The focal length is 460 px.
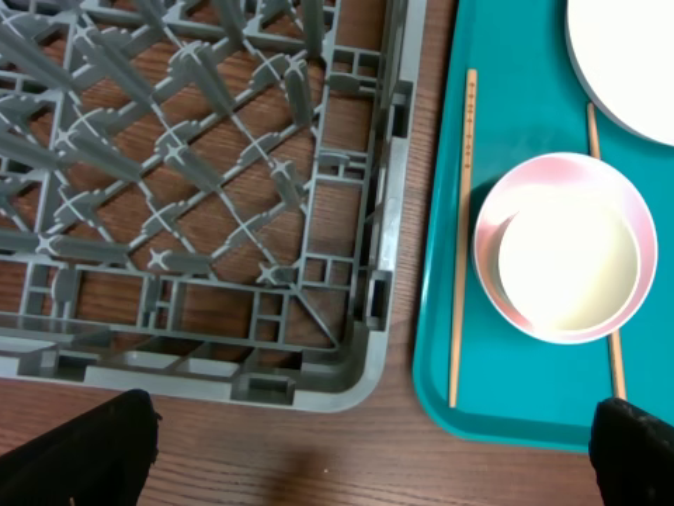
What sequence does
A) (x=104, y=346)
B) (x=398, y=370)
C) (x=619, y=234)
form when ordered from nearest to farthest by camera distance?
(x=619, y=234) < (x=104, y=346) < (x=398, y=370)

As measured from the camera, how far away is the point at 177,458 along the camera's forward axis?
31.2cm

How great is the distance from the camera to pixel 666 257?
320 mm

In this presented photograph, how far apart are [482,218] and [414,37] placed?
4.45 inches

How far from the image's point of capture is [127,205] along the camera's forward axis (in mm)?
320

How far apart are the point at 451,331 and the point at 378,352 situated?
0.113 m

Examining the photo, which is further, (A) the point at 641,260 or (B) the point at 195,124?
(B) the point at 195,124

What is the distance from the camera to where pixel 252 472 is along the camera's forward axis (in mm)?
312

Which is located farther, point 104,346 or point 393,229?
point 104,346

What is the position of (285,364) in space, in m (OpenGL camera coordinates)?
(-0.033, -0.074, -0.308)

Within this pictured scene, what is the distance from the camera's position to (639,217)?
0.887ft

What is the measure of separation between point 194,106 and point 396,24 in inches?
5.89

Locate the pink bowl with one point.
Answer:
(487, 267)

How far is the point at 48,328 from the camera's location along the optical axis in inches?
11.81

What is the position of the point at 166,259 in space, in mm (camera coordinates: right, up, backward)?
(-83, -3, -231)

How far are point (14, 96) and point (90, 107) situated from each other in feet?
0.133

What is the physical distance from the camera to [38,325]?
30.3 cm

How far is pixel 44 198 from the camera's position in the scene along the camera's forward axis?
1.004 feet
